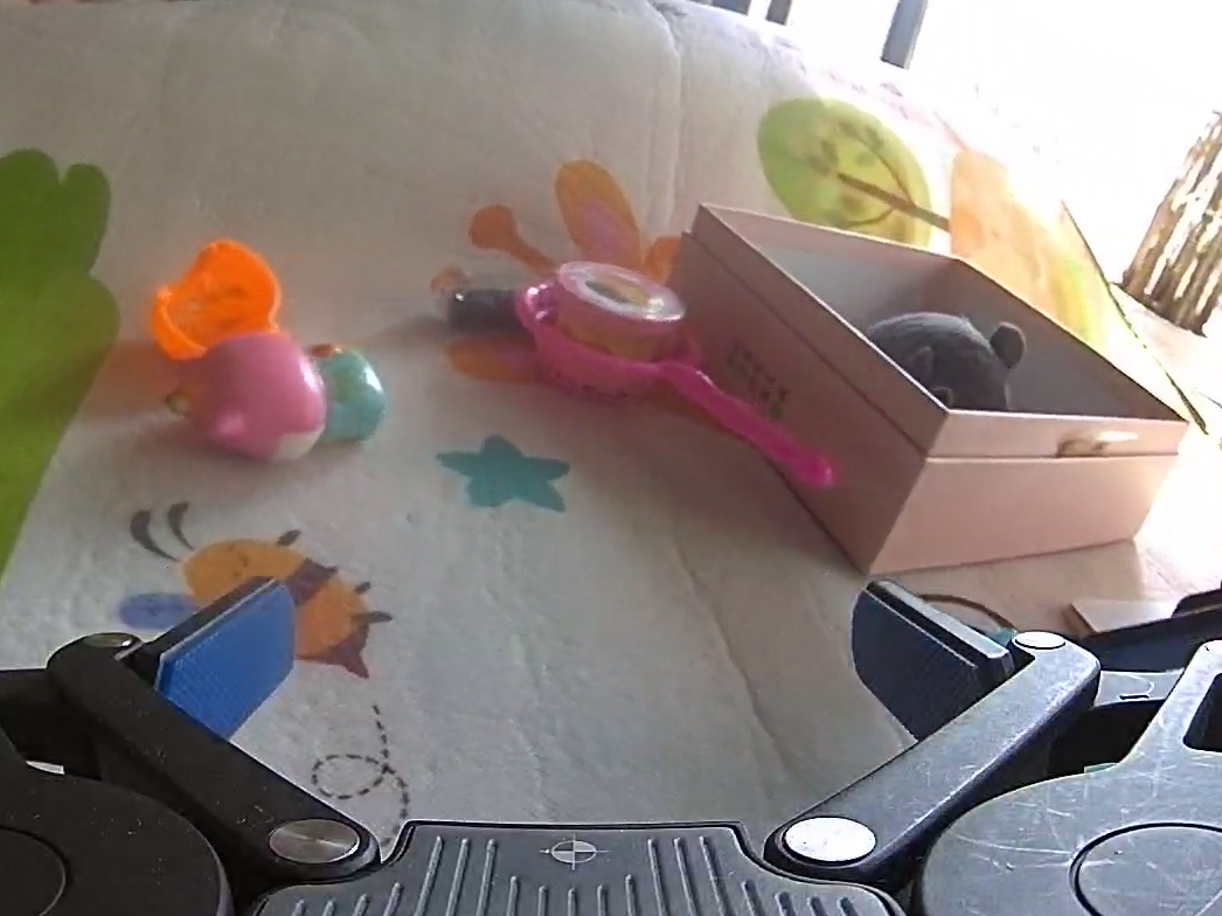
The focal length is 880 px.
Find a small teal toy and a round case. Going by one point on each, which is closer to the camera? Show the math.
Small teal toy: at (351, 393), depth ≈ 27.9 cm
Round case: at (622, 328), depth ≈ 34.2 cm
Depths: 27.9 < 34.2
Answer: small teal toy
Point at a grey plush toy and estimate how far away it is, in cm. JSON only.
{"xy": [945, 352], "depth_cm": 34.1}
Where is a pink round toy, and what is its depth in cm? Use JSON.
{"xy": [254, 398], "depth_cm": 25.5}
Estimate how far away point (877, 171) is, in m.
0.599
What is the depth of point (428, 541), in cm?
26.1
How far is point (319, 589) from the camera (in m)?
0.230
